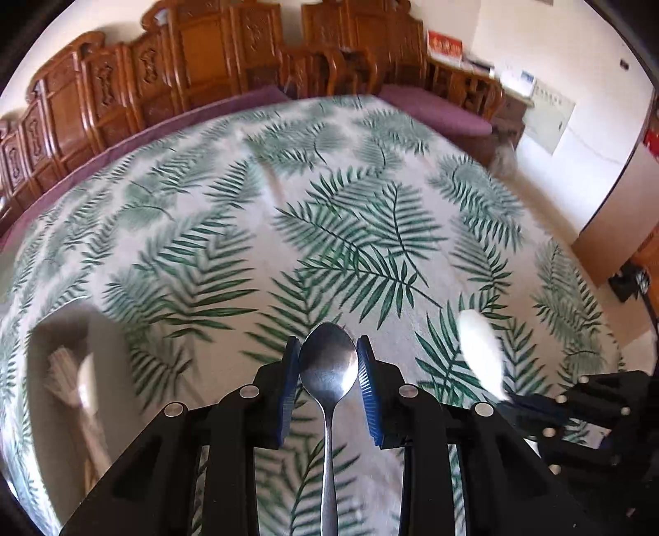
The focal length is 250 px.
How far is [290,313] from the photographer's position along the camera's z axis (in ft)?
0.642

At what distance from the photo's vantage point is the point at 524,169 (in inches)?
46.73

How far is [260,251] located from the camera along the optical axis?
0.745ft

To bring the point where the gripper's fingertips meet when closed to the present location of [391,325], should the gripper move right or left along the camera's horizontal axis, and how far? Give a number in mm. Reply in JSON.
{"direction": "right", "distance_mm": 50}

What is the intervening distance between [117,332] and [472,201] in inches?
17.04

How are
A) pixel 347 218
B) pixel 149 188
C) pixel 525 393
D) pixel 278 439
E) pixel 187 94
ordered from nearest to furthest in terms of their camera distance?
pixel 278 439, pixel 525 393, pixel 347 218, pixel 149 188, pixel 187 94

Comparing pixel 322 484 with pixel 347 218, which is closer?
pixel 322 484

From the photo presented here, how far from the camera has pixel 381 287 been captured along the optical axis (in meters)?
0.212

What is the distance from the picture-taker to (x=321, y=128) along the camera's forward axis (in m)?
0.381

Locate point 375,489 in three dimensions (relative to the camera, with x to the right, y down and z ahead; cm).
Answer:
(3.1, 14.0, 12.5)

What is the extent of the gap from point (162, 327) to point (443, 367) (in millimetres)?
233

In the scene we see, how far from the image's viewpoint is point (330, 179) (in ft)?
0.960

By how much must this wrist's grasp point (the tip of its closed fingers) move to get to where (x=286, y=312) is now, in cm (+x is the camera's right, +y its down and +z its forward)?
(-3.3, -1.0, 6.5)

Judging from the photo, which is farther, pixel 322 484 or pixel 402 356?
pixel 402 356

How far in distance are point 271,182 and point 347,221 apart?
11.1cm

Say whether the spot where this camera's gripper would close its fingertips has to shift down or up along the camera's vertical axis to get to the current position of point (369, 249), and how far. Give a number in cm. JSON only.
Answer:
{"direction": "up", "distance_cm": 6.4}

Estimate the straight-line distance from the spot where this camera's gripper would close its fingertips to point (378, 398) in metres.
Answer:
0.054

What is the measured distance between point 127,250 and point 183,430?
26.7 cm

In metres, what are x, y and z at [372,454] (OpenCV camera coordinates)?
(0.029, 0.117, 0.140)

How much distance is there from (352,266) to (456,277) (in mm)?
101

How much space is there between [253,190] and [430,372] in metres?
0.263

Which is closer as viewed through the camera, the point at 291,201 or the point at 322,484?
the point at 322,484

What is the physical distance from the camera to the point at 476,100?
0.827 metres

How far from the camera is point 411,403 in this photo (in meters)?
0.073

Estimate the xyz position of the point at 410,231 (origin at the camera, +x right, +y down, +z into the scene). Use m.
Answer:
(0.085, -0.051, 0.250)

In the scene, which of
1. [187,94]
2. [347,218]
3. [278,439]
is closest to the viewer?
[278,439]

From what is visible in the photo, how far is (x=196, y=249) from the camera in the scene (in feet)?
0.743
